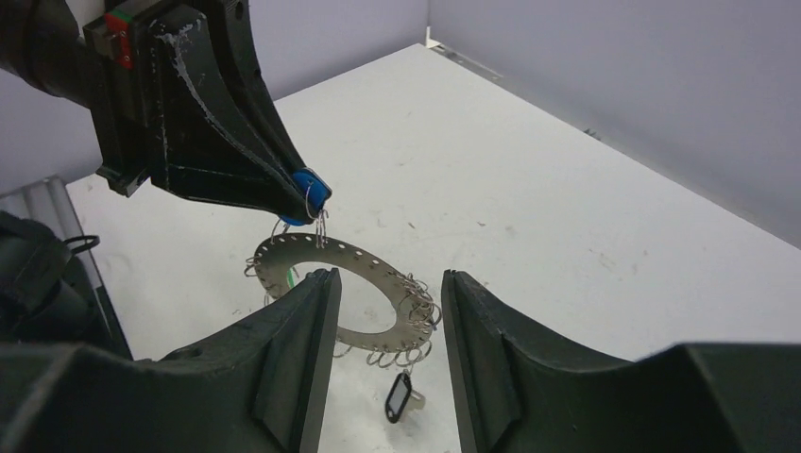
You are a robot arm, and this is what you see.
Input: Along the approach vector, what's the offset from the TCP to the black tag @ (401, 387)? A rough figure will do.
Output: approx. 5 centimeters
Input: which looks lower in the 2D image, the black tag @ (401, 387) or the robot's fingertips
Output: the black tag @ (401, 387)
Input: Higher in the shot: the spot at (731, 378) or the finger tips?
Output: the finger tips
